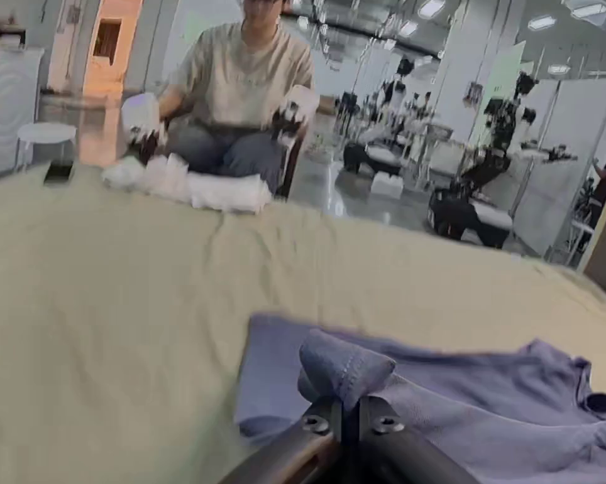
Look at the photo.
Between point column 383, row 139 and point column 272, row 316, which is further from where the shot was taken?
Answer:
point column 383, row 139
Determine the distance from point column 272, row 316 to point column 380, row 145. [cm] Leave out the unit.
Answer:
410
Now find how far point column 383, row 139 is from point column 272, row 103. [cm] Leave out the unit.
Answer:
350
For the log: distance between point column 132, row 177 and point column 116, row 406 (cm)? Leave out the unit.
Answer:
78
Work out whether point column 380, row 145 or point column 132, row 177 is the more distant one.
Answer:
point column 380, row 145
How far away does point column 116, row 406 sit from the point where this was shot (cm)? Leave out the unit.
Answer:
32
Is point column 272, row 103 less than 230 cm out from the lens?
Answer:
Yes.
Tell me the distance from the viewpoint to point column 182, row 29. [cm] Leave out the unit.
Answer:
570
